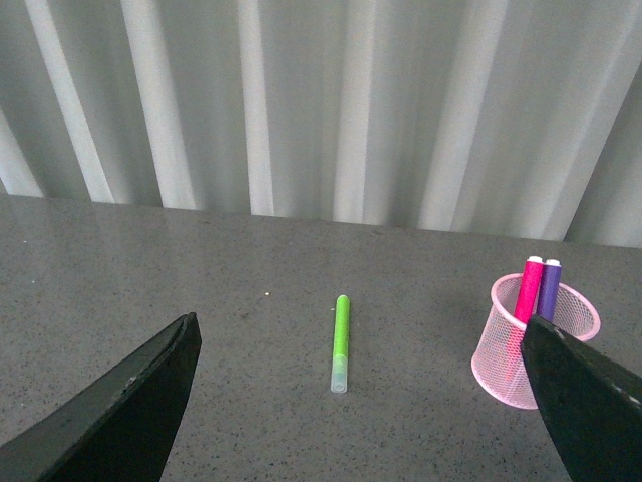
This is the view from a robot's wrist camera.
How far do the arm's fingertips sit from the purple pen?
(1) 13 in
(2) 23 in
1
